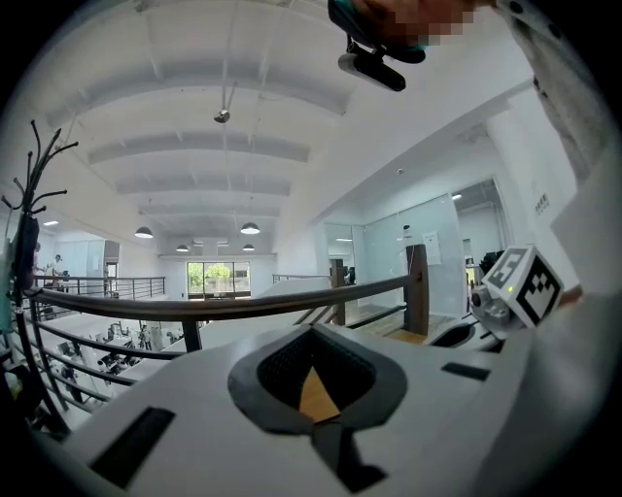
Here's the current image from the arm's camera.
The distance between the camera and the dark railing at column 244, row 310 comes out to 54 cm.
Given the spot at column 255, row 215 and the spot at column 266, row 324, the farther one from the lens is the spot at column 255, row 215.
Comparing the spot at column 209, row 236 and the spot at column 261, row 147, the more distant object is the spot at column 209, row 236.
